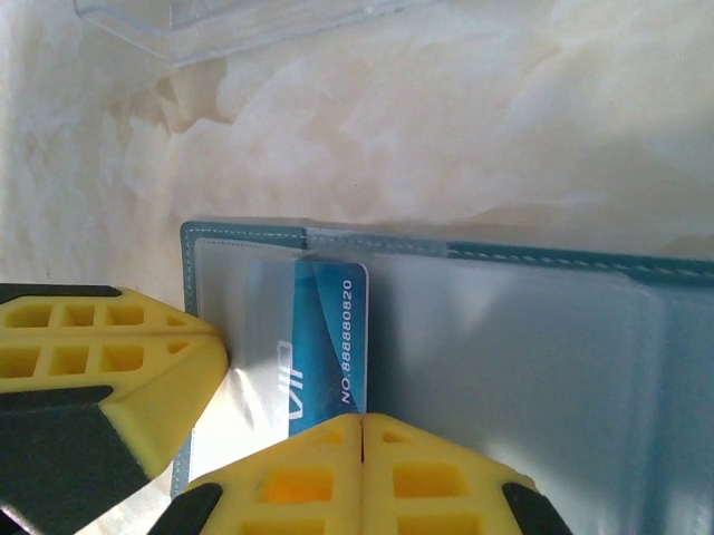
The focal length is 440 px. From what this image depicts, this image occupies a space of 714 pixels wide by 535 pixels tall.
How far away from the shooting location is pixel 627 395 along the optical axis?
0.08m

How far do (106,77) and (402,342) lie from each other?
0.548ft

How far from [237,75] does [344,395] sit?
3.92 inches

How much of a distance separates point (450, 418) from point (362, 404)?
0.02 meters

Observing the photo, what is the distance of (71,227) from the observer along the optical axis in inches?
8.36

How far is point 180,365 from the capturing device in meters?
0.12

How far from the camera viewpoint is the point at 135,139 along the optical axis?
0.559 feet

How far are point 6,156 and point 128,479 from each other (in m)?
0.24

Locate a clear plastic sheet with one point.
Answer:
[223, 28]

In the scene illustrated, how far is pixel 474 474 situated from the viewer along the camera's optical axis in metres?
0.07

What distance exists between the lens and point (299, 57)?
0.12 metres

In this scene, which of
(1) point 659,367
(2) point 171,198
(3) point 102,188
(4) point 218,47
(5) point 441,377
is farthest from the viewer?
(3) point 102,188

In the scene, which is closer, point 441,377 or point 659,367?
point 659,367

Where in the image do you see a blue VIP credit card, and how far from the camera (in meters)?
(329, 334), 0.103 meters

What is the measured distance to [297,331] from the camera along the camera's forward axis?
0.355 ft

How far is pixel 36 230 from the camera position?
23.9cm

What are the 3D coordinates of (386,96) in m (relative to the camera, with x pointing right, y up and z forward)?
(0.007, 0.042, 0.103)

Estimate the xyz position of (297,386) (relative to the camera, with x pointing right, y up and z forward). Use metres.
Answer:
(-0.015, -0.028, 0.109)

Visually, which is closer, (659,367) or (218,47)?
(659,367)
